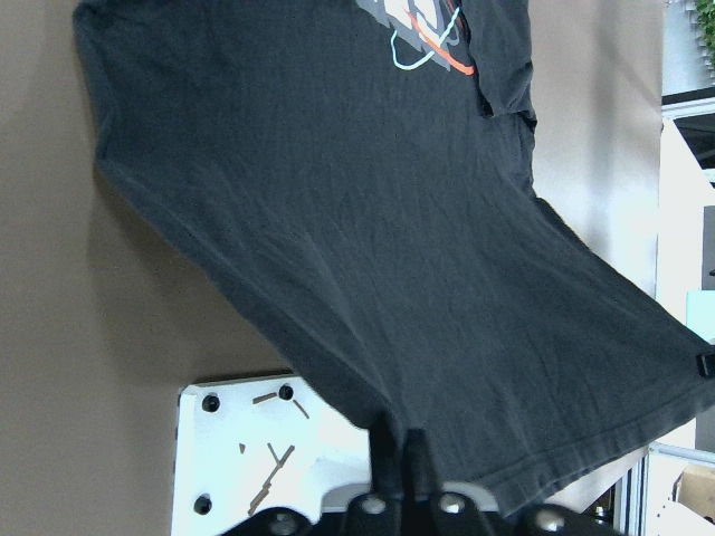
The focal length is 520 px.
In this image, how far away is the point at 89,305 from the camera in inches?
10.46

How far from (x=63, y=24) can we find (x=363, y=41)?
230 millimetres

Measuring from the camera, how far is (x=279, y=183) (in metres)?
0.34

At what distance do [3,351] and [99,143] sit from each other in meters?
0.11

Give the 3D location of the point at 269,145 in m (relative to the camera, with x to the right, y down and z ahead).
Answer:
(-0.057, -0.081, 0.338)

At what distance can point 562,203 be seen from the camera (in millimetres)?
726

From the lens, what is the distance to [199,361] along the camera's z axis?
30.7 centimetres

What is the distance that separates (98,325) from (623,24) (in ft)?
3.54

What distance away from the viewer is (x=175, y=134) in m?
0.29

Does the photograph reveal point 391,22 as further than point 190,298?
Yes

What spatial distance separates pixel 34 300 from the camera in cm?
24.8

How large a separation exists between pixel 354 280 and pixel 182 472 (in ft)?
0.53

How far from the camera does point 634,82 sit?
3.348ft

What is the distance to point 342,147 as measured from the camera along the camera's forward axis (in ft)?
1.29

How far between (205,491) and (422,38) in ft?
1.35

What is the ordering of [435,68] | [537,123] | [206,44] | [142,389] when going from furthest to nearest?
[537,123] > [435,68] > [206,44] > [142,389]

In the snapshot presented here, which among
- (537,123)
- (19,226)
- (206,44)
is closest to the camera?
(19,226)

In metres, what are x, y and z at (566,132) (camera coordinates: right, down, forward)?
(0.300, -0.200, 0.747)

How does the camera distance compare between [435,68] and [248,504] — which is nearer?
[248,504]

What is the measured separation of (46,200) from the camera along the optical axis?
0.25 m

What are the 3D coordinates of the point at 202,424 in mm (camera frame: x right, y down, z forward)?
(-90, 89, 301)

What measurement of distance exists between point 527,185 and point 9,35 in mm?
508

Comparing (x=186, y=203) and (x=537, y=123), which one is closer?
(x=186, y=203)
